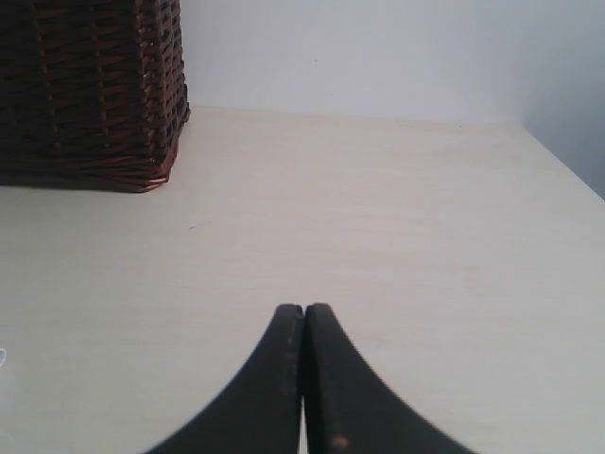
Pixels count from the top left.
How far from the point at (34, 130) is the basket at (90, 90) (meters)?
0.072 m

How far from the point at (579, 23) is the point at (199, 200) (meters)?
0.561 m

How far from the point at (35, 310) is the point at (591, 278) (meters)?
0.473 m

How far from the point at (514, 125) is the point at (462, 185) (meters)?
0.242 m

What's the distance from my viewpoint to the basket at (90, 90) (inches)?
17.0 in

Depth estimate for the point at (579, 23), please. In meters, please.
0.636 m

